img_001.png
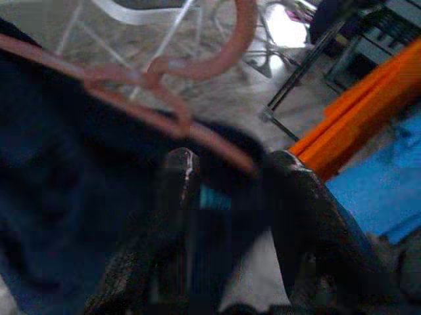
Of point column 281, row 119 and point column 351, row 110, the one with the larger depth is point column 281, row 119.
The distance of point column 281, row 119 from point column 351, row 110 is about 60 centimeters.
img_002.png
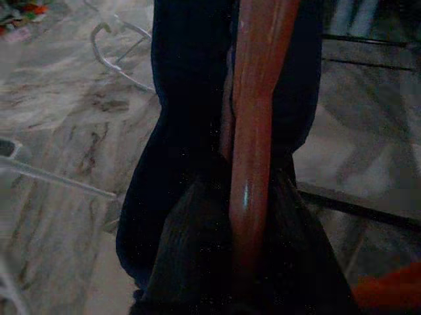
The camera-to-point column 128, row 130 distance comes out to 103 centimeters.
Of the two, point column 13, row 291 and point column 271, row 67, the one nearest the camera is point column 271, row 67.
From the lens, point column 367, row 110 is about 94 centimeters away.
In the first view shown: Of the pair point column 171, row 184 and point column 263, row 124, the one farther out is point column 263, row 124.
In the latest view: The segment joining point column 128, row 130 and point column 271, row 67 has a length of 102 centimeters.
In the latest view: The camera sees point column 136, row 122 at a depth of 105 centimeters.
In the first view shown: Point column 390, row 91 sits 58 centimeters from the camera.
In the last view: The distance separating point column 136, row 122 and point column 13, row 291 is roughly 65 centimeters.
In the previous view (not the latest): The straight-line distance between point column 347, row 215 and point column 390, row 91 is 64 centimeters.
